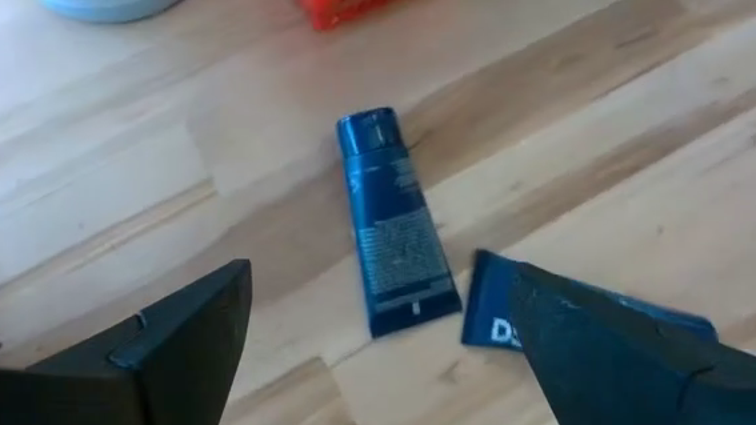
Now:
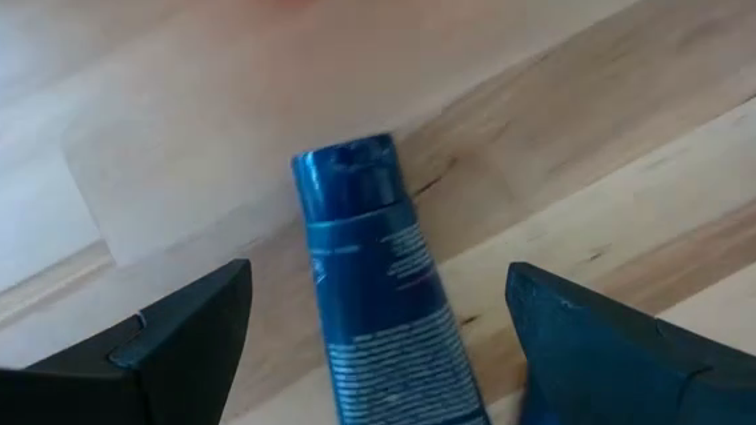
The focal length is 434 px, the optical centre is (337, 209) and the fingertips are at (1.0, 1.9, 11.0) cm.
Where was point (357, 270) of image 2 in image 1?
[376, 182]
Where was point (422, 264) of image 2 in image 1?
[412, 180]
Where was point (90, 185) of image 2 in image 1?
[201, 144]
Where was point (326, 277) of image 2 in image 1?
[357, 188]
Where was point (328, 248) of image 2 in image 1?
[359, 169]
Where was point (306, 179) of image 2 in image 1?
[344, 132]
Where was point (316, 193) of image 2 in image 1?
[351, 140]
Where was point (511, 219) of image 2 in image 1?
[463, 166]
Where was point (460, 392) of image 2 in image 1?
[436, 260]
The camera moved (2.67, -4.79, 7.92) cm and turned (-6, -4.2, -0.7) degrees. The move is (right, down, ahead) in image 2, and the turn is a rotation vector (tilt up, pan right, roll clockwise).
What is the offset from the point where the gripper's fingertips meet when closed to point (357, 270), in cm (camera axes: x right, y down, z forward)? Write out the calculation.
Match in image 1: (376, 182)
Lens distortion: small
Without the rotation = (376, 182) rotated by (6, 4.2, 0.7) degrees = (410, 136)
Disparity in y = 136 − 270 = -134 px
Pixels from centre = 136 − 209 = -73 px
Depth = (focal length × move down − pixels from centre × move ahead) / disparity = (434 × (-4.79) − (-73) × 7.92) / (-134) = (-2078.86 − (-578.16)) / (-134) = -1500.7 / (-134) = 11.2 cm
Right of the camera = (x − centre x) × depth / focal length = (357 − 337) × 11.2 / 434 = 0.5 cm
Down from the camera = (y − centre y) × depth / focal length = (270 − 209) × 11.2 / 434 = 1.6 cm
Offset = (right, down, depth) − fingertips = (0.5, 1.6, 11.2) − (1.0, 1.9, 11.0) = (-0.5, -0.3, 0.2) cm
Is that point where the fingertips would close? yes
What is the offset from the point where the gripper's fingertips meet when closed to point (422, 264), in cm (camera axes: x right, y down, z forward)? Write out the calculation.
Match in image 1: (412, 180)
Lens distortion: small
Without the rotation = (412, 180) rotated by (6, 4.2, 0.7) degrees = (447, 134)
Disparity in y = 134 − 264 = -130 px
Pixels from centre = 134 − 209 = -75 px
Depth = (focal length × move down − pixels from centre × move ahead) / disparity = (434 × (-4.79) − (-75) × 7.92) / (-130) = (-2078.86 − (-594)) / (-130) = -1484.86 / (-130) = 11.4 cm
Right of the camera = (x − centre x) × depth / focal length = (422 − 337) × 11.4 / 434 = 2.2 cm
Down from the camera = (y − centre y) × depth / focal length = (264 − 209) × 11.4 / 434 = 1.4 cm
Offset = (right, down, depth) − fingertips = (2.2, 1.4, 11.4) − (1.0, 1.9, 11.0) = (1.2, -0.5, 0.4) cm
Is that point where the fingertips would close? maybe
